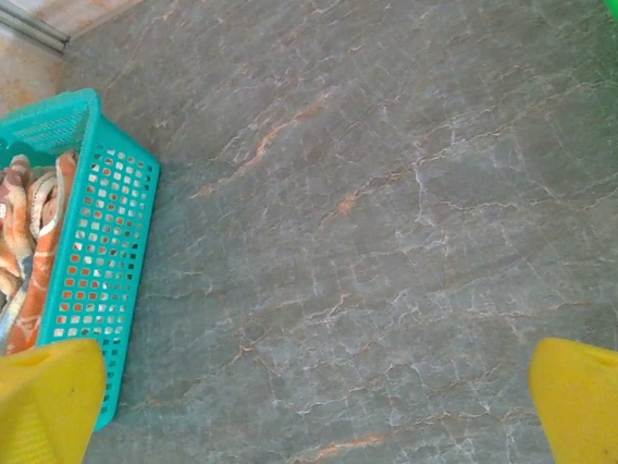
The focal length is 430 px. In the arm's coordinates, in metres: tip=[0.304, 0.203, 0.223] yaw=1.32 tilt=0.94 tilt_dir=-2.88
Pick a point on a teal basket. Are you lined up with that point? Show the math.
Teal basket: at (91, 292)
Spot straight below the gripper: (505, 347)
Gap right in the picture ≈ -0.340 m
Gap up in the picture ≈ 0.046 m
Picture right, in the arm's axes = (cos(yaw), sin(yaw)) = (cos(1.32), sin(1.32)) = (0.248, 0.969)
Picture up, in the arm's axes = (-sin(yaw), cos(yaw)) = (-0.969, 0.248)
Move = gap right × picture right + gap up × picture up = -0.340 × (0.248, 0.969) + 0.046 × (-0.969, 0.248) = (-0.129, -0.318) m
New position = tip + move = (0.304, 0.203) + (-0.129, -0.318) = (0.175, -0.115) m
Length of the move = √((-0.129)² + (-0.318)²) = 0.343 m
Lined up (within 0.02 m)? 0.343 ≥ 0.02, so no
